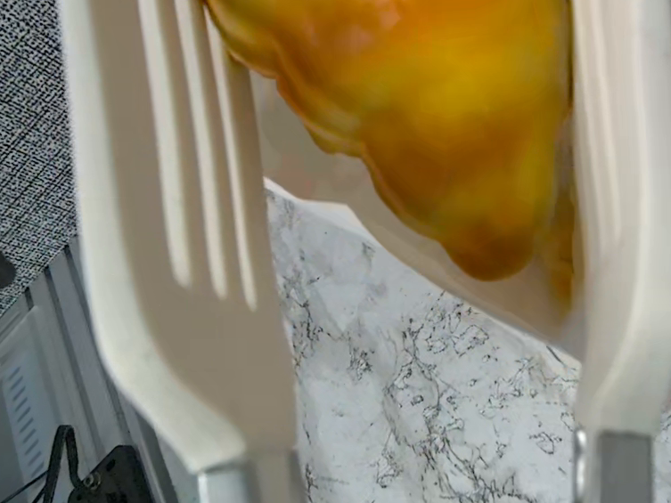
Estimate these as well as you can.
> Compared with the surface at (632, 490), is the surface at (5, 145) farther from the camera?
Yep.
> So how far away from us is the surface at (380, 28) in this picture? Roughly is fine.
Approx. 8 centimeters.
> Can you tell me whether the surface at (309, 321) or the surface at (562, 417) is closer to the camera?
The surface at (562, 417).
